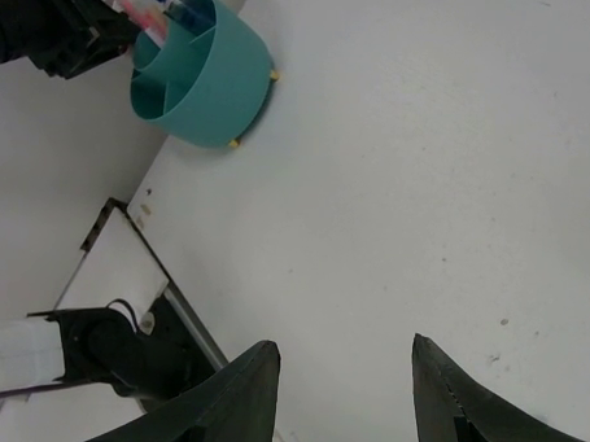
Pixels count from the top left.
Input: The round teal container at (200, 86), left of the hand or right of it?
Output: left
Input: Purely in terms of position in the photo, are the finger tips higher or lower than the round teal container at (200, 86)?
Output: lower
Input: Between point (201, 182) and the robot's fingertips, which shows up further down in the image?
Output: the robot's fingertips
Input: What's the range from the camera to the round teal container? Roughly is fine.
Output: 50 cm
